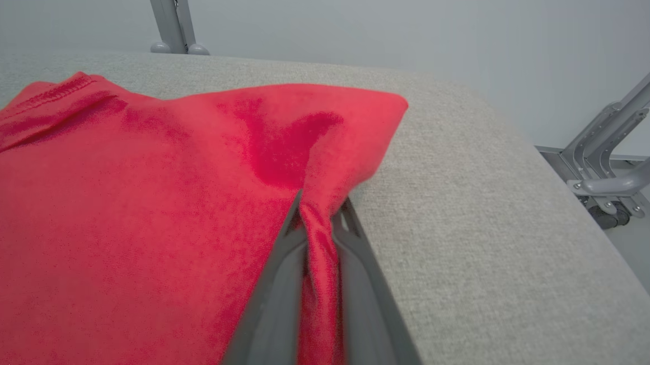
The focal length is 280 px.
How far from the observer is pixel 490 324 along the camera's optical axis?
0.417 ft

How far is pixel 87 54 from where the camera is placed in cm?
24.2

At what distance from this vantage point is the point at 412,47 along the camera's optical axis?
1.776 ft

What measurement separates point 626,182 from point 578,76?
0.301 meters

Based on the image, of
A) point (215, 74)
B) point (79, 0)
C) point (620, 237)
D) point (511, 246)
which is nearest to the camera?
point (511, 246)

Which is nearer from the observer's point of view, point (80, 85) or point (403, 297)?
point (403, 297)

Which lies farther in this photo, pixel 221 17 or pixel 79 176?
pixel 221 17

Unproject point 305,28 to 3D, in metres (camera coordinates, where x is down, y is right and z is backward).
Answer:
(-0.292, -0.037, -0.507)

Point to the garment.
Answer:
(108,234)

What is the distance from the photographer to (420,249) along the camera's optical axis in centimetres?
14.8

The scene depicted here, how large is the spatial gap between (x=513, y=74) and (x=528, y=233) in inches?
22.86

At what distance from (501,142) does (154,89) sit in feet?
0.945

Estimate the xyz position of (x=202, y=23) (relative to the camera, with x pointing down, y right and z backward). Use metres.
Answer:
(-0.294, -0.226, -0.490)

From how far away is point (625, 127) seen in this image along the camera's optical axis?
656 millimetres

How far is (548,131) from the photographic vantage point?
0.709 metres

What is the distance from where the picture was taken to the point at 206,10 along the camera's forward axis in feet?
1.557

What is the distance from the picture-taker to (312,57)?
0.547m

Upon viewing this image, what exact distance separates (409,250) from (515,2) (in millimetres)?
584
